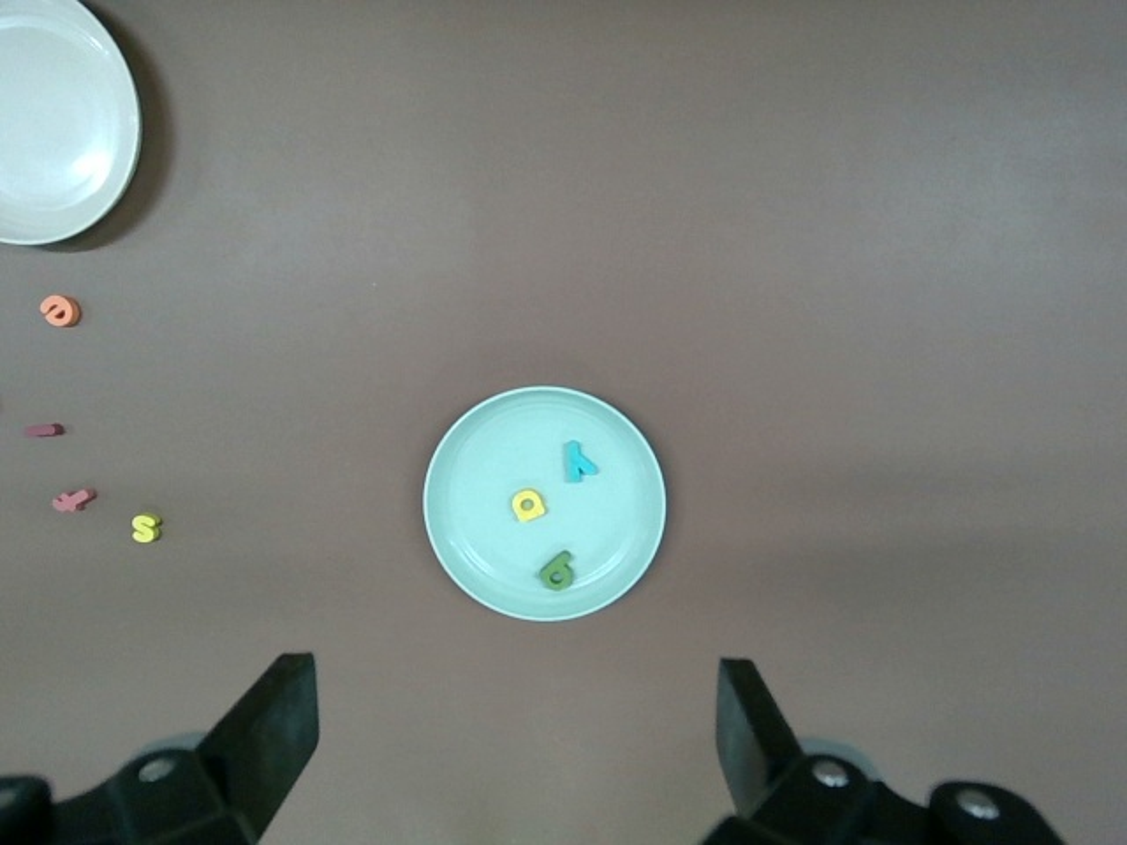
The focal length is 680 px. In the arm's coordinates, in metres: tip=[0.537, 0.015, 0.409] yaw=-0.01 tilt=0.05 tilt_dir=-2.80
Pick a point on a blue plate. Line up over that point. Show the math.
Blue plate: pixel (557, 444)
Where the gripper would land: (572, 432)
Gap right in the image ≈ -0.013 m
Gap up in the image ≈ -0.010 m
Image right, in the arm's axes = (cos(yaw), sin(yaw)) = (cos(-0.01), sin(-0.01)) = (1.000, -0.010)
Image up, in the arm's axes = (-sin(yaw), cos(yaw)) = (0.010, 1.000)
Move = gap right × image right + gap up × image up = -0.013 × (1.000, -0.010) + (-0.010) × (0.010, 1.000) = (-0.013, -0.010) m
Target = tip + move = (0.537, 0.015) + (-0.013, -0.010) = (0.524, 0.005) m
Length of the move = √((-0.013)² + (-0.010)²) = 0.016 m
Lined up before moving (within 0.02 m)? 0.016 < 0.02, so yes
